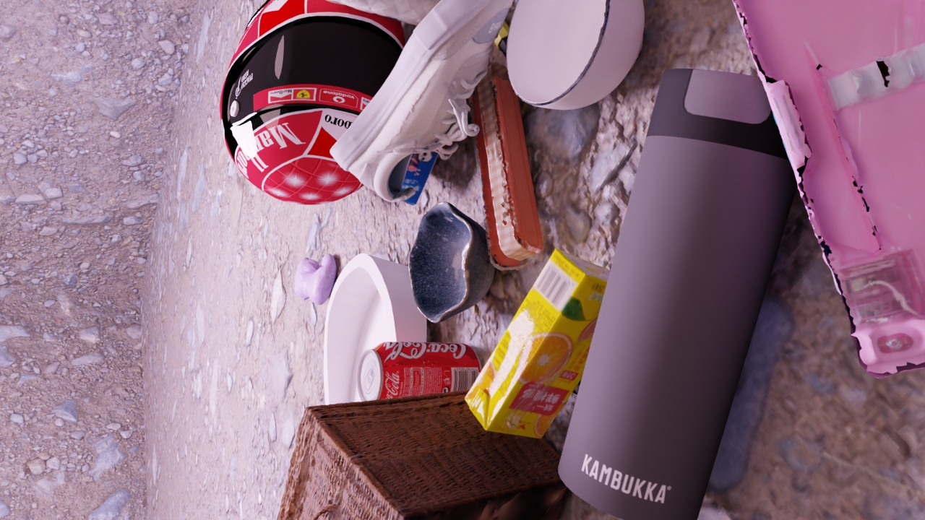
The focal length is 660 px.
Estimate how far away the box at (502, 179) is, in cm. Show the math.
Edges: (490, 68), (520, 267)
Real span ≈ 17.6 cm
Span in the image = √((520 − 490)² + (267 − 68)²) = 201 px
Distance from the camera = focal length × real span ÷ span in the image = 660 × 17.6 ÷ 201 = 57.8 cm
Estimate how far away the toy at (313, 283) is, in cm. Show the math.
Edges: (323, 256), (323, 304)
Real span ≈ 7.0 cm
Span in the image = 304 − 256 = 48 px
Distance from the camera = focal length × real span ÷ span in the image = 660 × 7.0 ÷ 48 = 96.2 cm
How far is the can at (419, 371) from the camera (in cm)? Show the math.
Edges: (357, 374), (480, 364)
Real span ≈ 11.3 cm
Span in the image = √((480 − 357)² + (374 − 364)²) = 123 px
Distance from the camera = focal length × real span ÷ span in the image = 660 × 11.3 ÷ 123 = 60.6 cm
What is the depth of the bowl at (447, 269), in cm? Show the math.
Edges: (445, 202), (445, 319)
Real span ≈ 10.9 cm
Span in the image = 319 − 202 = 117 px
Distance from the camera = focal length × real span ÷ span in the image = 660 × 10.9 ÷ 117 = 61.5 cm
